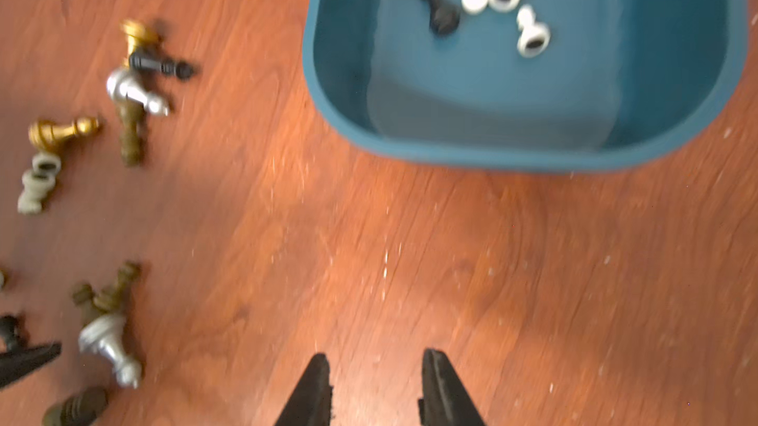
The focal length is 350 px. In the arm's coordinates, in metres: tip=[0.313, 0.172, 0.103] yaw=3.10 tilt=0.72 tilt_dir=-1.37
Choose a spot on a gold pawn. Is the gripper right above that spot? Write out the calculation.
Gold pawn: at (48, 135)
Where the gripper would land: (421, 323)
Error right in the image ≈ -0.259 m
Error up in the image ≈ 0.108 m
Image right, in the arm's axes = (cos(yaw), sin(yaw)) = (cos(3.10), sin(3.10)) = (-0.999, 0.042)
Image up, in the arm's axes = (-sin(yaw), cos(yaw)) = (-0.042, -0.999)
Move = error right × image right + error up × image up = -0.259 × (-0.999, 0.042) + 0.108 × (-0.042, -0.999) = (0.254, -0.119) m
New position = tip + move = (0.313, 0.172) + (0.254, -0.119) = (0.567, 0.053) m
Distance to move = √(0.254² + (-0.119)²) = 0.280 m
Lined up (within 0.02 m)? 0.280 ≥ 0.02, so no
